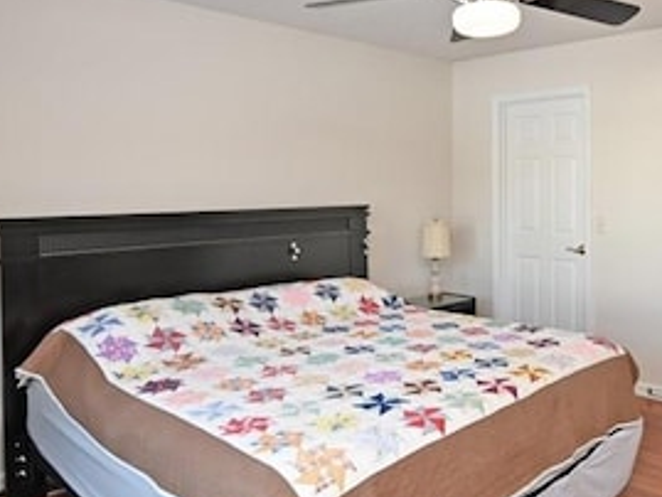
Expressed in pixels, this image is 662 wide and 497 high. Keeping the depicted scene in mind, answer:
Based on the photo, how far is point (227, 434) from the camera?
2.04 meters

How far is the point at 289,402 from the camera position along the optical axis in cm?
226

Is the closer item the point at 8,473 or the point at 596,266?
the point at 8,473

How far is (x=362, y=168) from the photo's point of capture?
454cm

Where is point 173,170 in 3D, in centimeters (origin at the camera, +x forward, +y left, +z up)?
(373, 81, 45)

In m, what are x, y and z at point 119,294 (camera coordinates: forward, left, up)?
(3.49, 0.99, -0.20)

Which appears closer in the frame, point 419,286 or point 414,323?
point 414,323

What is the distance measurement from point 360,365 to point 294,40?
2347 mm

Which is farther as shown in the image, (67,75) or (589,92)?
(589,92)

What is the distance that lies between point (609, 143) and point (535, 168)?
2.18 ft

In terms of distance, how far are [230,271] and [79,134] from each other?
3.45 feet

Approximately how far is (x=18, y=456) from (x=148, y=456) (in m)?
1.34

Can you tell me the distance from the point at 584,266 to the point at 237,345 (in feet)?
8.20

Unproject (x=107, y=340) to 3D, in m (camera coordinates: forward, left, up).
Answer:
(2.99, 0.88, -0.37)

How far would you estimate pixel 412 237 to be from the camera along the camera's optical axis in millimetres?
4902

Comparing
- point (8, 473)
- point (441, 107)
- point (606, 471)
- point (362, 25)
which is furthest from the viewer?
point (441, 107)

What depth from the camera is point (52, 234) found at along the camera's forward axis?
3.31 m

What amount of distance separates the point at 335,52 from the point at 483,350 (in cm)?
247

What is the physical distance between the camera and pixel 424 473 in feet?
6.25

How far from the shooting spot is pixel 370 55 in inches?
177

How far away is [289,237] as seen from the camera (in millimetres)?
4061

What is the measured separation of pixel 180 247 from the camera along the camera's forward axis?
3666 mm

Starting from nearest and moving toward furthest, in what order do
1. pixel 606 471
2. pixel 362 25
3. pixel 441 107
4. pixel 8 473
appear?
1. pixel 606 471
2. pixel 8 473
3. pixel 362 25
4. pixel 441 107
